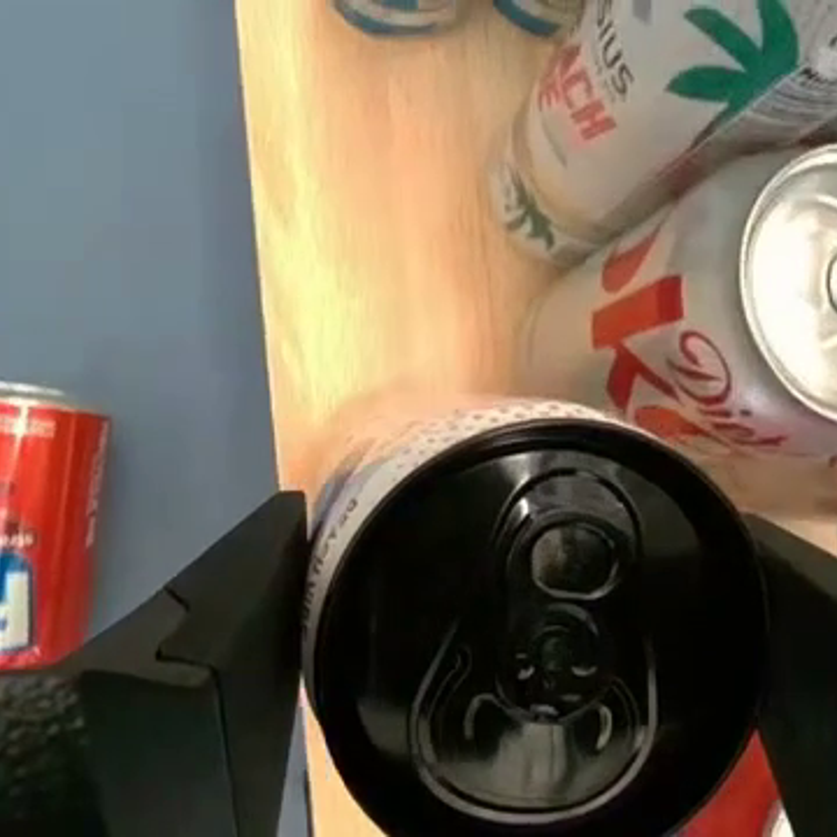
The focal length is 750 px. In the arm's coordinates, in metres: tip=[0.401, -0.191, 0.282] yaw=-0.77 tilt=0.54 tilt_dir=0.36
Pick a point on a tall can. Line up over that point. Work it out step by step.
Tall can: pixel (535, 659)
Going straight down, the gripper lands at: (535, 550)
Gap right in the picture ≈ -0.007 m
Gap up in the picture ≈ -0.011 m
Picture right, in the arm's axes = (cos(yaw), sin(yaw)) = (cos(-0.77), sin(-0.77)) = (0.718, -0.696)
Picture up, in the arm's axes = (-sin(yaw), cos(yaw)) = (0.696, 0.718)
Move = gap right * picture right + gap up * picture up = -0.007 * (0.718, -0.696) + (-0.011) * (0.696, 0.718) = (-0.013, -0.003) m
New position = tip + move = (0.401, -0.191) + (-0.013, -0.003) = (0.388, -0.194) m
Distance to move = sqrt((-0.013)^2 + (-0.003)^2) = 0.013 m
Lined up before moving (within 0.02 m)? 0.013 < 0.02, so yes
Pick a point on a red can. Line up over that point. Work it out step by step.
Red can: pixel (3, 568)
Going straight down, the gripper lands at: (535, 550)
Gap right in the picture ≈ -0.140 m
Gap up in the picture ≈ -0.015 m
Picture right, in the arm's axes = (cos(yaw), sin(yaw)) = (cos(-0.77), sin(-0.77)) = (0.718, -0.696)
Picture up, in the arm's axes = (-sin(yaw), cos(yaw)) = (0.696, 0.718)
Move = gap right * picture right + gap up * picture up = -0.140 * (0.718, -0.696) + (-0.015) * (0.696, 0.718) = (-0.111, 0.087) m
New position = tip + move = (0.401, -0.191) + (-0.111, 0.087) = (0.290, -0.104) m
Distance to move = sqrt((-0.111)^2 + 0.087^2) = 0.141 m
Lined up before moving (within 0.02 m)? 0.141 >= 0.02, so no
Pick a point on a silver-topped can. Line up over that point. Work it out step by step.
Silver-topped can: pixel (768, 324)
Going straight down, the gripper lands at: (535, 550)
Gap right in the picture ≈ 0.048 m
Gap up in the picture ≈ 0.040 m
Picture right, in the arm's axes = (cos(yaw), sin(yaw)) = (cos(-0.77), sin(-0.77)) = (0.718, -0.696)
Picture up, in the arm's axes = (-sin(yaw), cos(yaw)) = (0.696, 0.718)
Move = gap right * picture right + gap up * picture up = 0.048 * (0.718, -0.696) + 0.040 * (0.696, 0.718) = (0.062, -0.005) m
New position = tip + move = (0.401, -0.191) + (0.062, -0.005) = (0.463, -0.196) m
Distance to move = sqrt(0.062^2 + (-0.005)^2) = 0.062 m
Lined up before moving (within 0.02 m)? 0.062 >= 0.02, so no
